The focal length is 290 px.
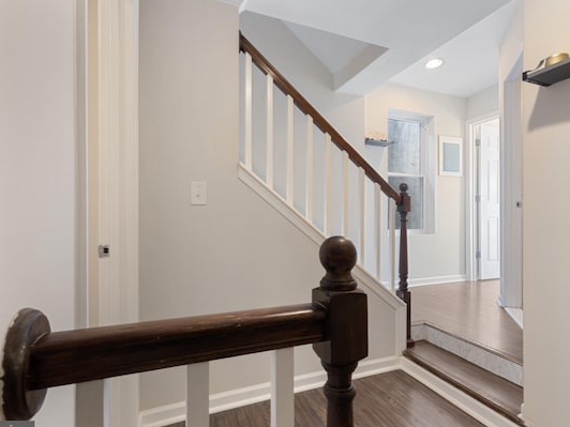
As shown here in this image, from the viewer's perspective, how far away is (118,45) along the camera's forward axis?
1.27 meters

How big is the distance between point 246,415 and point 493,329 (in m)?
1.91

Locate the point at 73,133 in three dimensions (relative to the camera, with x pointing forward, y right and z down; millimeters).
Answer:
(575, -393, -150)

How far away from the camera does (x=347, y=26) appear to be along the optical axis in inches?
80.1

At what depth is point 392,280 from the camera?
82.7 inches

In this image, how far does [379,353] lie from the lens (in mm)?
2047

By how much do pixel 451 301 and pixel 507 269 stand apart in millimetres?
614

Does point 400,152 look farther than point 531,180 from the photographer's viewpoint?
Yes

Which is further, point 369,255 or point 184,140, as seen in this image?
point 369,255

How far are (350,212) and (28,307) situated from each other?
9.04 ft

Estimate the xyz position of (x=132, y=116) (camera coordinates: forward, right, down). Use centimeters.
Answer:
(135, -67, -43)

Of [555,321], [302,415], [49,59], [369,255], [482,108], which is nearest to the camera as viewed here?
[49,59]

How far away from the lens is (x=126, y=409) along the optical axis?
1.30m

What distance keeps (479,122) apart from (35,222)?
4698 mm

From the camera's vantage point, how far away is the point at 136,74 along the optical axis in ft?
4.76

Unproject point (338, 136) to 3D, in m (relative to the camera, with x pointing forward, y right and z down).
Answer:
(2.01, 0.38, -0.53)

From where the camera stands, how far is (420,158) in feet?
13.0

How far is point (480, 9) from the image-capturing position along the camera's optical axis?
176 cm

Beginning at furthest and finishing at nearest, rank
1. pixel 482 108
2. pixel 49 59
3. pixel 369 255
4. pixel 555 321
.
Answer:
pixel 482 108 → pixel 369 255 → pixel 555 321 → pixel 49 59

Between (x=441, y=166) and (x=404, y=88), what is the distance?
115 centimetres

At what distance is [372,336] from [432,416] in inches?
22.3

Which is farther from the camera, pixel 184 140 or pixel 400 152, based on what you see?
pixel 400 152

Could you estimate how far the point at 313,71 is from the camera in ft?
9.40
